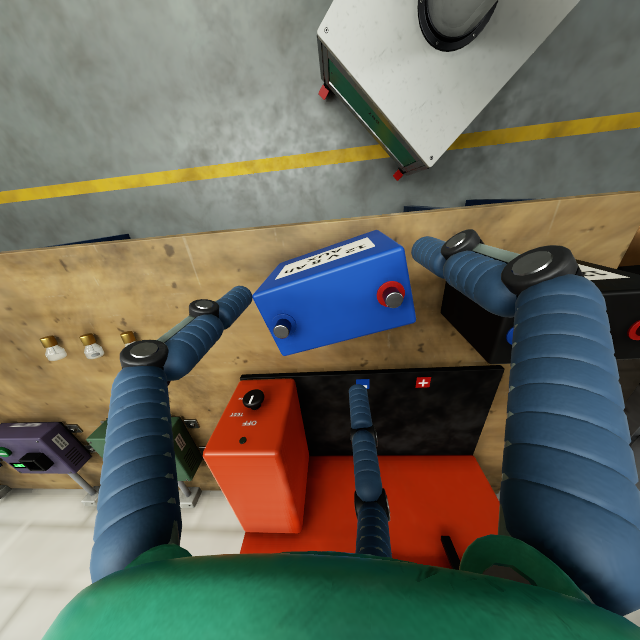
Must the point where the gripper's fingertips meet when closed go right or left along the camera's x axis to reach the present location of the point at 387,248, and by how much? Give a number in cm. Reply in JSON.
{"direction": "right", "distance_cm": 4.6}

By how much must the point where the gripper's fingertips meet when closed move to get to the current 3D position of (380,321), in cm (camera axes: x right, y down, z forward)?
(4.7, 0.2, 6.0)

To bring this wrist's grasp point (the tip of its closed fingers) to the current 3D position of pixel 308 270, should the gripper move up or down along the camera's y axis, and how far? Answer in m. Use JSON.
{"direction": "up", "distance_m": 0.050}

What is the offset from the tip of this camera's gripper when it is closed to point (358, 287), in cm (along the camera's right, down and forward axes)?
(2.2, -3.0, 4.4)

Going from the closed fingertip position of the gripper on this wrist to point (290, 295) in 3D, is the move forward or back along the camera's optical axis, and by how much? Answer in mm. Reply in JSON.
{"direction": "forward", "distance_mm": 52}

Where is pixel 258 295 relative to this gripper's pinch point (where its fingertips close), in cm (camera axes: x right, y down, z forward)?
(-7.4, -2.4, 5.4)

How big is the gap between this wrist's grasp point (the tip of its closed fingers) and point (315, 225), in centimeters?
19.3

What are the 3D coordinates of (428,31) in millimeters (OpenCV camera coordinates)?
(283, -753, 586)

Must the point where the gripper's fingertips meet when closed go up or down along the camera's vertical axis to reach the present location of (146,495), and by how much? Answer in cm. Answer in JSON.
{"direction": "down", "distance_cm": 4.0}

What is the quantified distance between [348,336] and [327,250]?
0.121 meters

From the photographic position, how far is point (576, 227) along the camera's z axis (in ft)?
0.960

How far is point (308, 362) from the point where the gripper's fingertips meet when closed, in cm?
26.8

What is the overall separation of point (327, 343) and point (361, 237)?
5.78 inches

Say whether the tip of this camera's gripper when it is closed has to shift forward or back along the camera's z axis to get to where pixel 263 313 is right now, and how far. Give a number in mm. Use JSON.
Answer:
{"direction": "forward", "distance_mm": 63}

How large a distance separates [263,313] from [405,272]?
142mm

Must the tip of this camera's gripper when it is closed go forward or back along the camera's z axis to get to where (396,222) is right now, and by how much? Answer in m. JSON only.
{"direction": "forward", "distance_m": 0.135}

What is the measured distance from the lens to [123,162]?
3.413 ft

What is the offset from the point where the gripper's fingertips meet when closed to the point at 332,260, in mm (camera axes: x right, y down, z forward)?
(-1, -61, 64)

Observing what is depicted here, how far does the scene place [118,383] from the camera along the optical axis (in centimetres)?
7.5

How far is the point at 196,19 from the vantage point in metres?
0.818
